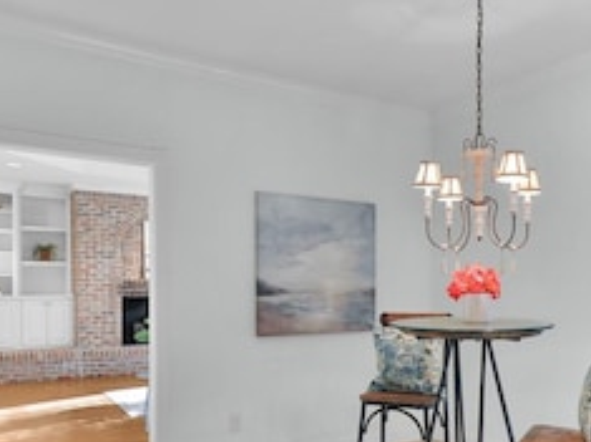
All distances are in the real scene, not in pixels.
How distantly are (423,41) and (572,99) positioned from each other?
103cm

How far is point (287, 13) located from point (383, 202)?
1.83 m

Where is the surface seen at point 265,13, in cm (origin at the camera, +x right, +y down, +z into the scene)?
(-13, -104, 325)

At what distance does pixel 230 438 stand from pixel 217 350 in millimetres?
575

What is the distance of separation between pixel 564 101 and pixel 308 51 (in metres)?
1.63

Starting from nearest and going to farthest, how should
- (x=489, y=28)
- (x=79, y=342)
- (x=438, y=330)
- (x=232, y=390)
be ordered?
(x=438, y=330) < (x=489, y=28) < (x=232, y=390) < (x=79, y=342)

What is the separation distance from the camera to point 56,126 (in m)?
3.58

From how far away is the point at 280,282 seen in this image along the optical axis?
13.7ft

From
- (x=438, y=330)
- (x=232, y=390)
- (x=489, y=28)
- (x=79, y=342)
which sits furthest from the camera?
(x=79, y=342)

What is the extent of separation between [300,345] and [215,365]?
64cm

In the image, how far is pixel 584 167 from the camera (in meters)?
3.61

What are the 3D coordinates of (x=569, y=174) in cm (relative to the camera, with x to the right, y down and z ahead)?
(173, -28, 370)

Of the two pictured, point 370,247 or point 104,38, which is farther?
point 370,247

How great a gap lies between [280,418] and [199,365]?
700mm

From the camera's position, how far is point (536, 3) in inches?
118

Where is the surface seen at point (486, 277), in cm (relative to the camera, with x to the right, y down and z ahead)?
(75, 23, 231)

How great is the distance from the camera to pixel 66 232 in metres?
8.61

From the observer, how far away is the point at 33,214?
8570 mm

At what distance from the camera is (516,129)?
4.10m

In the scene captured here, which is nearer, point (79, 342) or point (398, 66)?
point (398, 66)

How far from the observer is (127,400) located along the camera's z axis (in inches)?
250

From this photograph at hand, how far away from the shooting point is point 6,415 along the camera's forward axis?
5877mm

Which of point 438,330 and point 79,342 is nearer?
point 438,330
